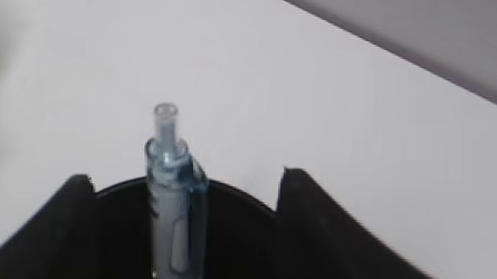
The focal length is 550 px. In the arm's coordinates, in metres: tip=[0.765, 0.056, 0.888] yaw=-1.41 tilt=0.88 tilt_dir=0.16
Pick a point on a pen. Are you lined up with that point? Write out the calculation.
Pen: pixel (172, 268)
Spot straight below the gripper: (189, 233)
Offset right in the image: about -0.004 m
Offset up in the image: about -0.007 m
Image right, in the arm's axes = (cos(yaw), sin(yaw)) = (cos(-1.41), sin(-1.41)) = (0.160, -0.987)
Image up, in the arm's axes = (-sin(yaw), cos(yaw)) = (0.987, 0.160)
Move = offset right * image right + offset up * image up = -0.004 * (0.160, -0.987) + (-0.007) * (0.987, 0.160) = (-0.008, 0.003) m
Goal = tip + move = (0.765, 0.056) + (-0.008, 0.003) = (0.757, 0.059) m
Length of the move = sqrt((-0.008)^2 + 0.003^2) = 0.009 m
Lined up (within 0.02 m)? 0.009 < 0.02, so yes
